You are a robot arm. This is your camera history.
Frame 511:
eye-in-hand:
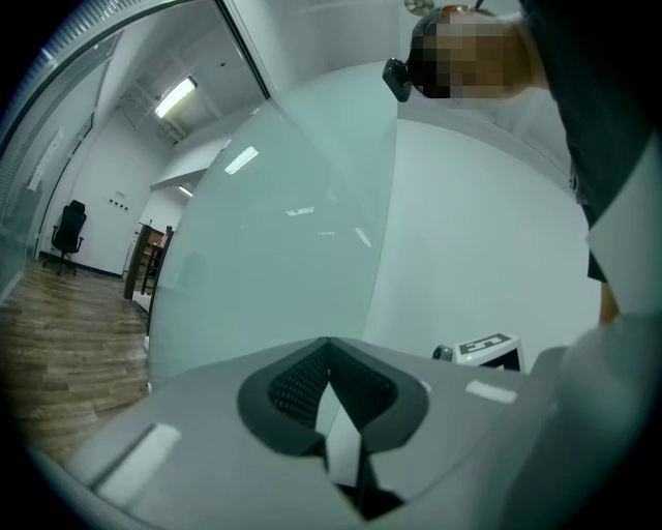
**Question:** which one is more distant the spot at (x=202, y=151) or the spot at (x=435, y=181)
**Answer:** spot at (x=202, y=151)

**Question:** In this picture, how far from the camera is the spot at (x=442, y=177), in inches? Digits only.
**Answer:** 23.2

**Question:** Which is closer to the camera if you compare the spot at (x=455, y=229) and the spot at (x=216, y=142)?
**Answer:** spot at (x=455, y=229)

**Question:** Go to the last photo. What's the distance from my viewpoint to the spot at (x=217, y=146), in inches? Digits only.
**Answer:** 56.9

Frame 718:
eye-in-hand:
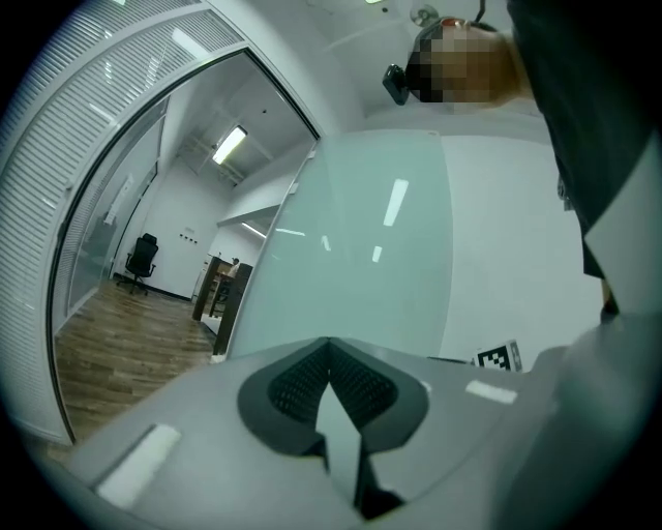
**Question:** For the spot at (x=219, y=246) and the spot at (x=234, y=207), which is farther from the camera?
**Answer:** spot at (x=219, y=246)

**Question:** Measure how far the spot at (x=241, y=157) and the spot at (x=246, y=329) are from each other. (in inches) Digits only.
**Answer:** 143.5

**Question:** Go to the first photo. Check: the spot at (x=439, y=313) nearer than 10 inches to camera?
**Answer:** No.

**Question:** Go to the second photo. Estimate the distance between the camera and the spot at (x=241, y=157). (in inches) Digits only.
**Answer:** 108.4

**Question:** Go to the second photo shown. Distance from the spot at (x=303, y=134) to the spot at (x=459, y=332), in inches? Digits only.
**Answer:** 123.5

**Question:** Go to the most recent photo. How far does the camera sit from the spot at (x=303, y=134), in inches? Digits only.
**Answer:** 86.6

